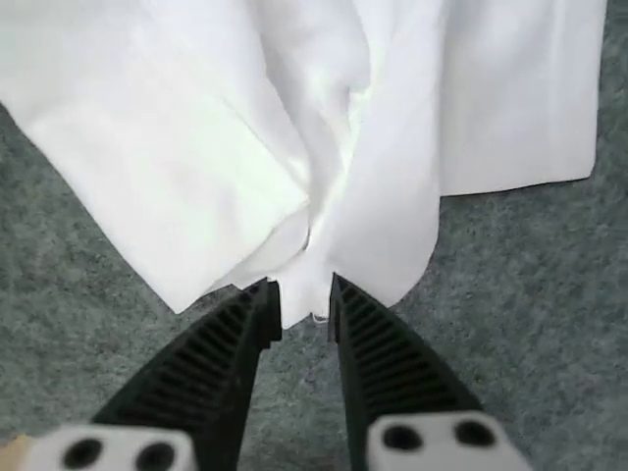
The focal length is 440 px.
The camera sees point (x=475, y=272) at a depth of 186 millimeters.
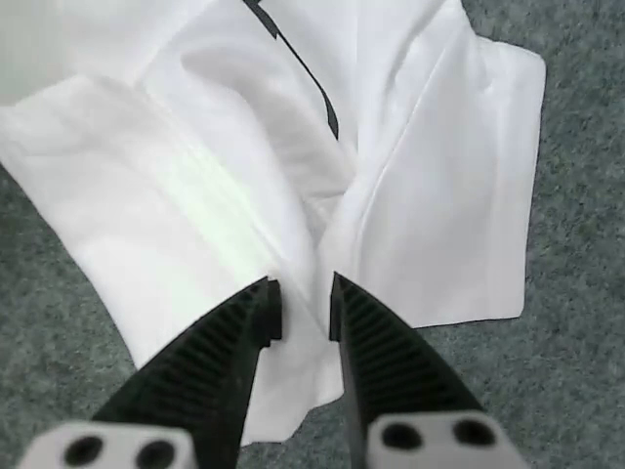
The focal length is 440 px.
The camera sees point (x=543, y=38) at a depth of 175 millimeters.
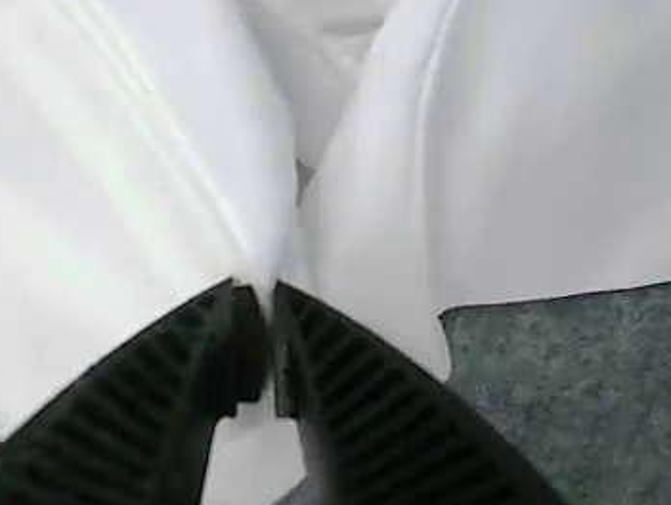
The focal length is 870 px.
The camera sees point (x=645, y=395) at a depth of 200 millimeters.
